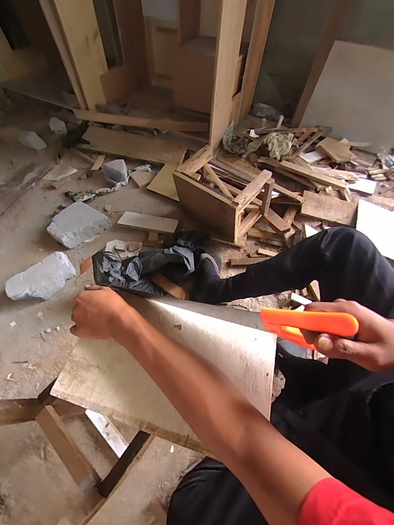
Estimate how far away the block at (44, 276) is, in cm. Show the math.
Edge pixels: (10, 299), (71, 264)
Real span ≈ 26.5 cm
Apparent span = √((71 − 10)² + (299 − 264)²) = 70 px
Focal length ≈ 200 px
Depth = focal length × real span ÷ apparent span = 200 × 26.5 ÷ 70 = 75.7 cm
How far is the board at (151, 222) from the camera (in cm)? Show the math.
Edge pixels: (119, 218), (176, 228)
Real span ≈ 26.4 cm
Apparent span = √((176 − 119)² + (228 − 218)²) = 58 px
Depth = focal length × real span ÷ apparent span = 200 × 26.4 ÷ 58 = 91.0 cm
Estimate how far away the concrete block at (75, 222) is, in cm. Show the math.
Edge pixels: (57, 241), (100, 211)
Real span ≈ 23.3 cm
Apparent span = √((100 − 57)² + (241 − 211)²) = 52 px
Depth = focal length × real span ÷ apparent span = 200 × 23.3 ÷ 52 = 89.6 cm
